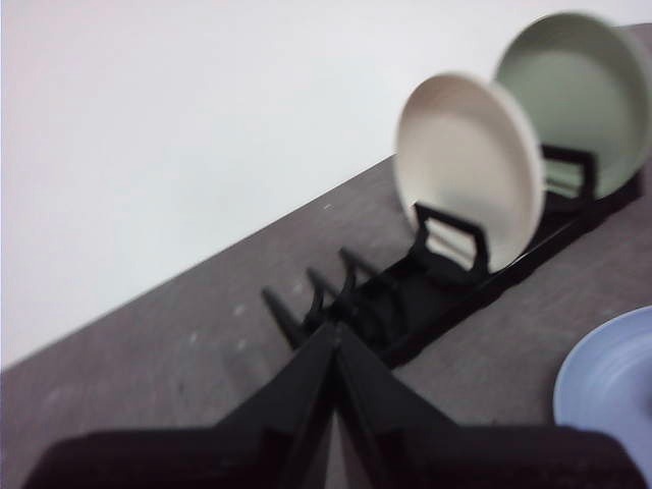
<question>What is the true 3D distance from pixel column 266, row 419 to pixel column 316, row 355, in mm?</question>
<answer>28 millimetres</answer>
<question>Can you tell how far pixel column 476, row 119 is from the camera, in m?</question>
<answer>0.431 metres</answer>
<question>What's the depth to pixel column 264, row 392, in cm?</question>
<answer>9.1 centimetres</answer>
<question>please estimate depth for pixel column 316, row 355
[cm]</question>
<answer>10.8 centimetres</answer>
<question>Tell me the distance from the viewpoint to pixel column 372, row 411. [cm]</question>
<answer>8.3 centimetres</answer>
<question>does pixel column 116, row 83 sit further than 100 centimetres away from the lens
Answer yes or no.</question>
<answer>no</answer>
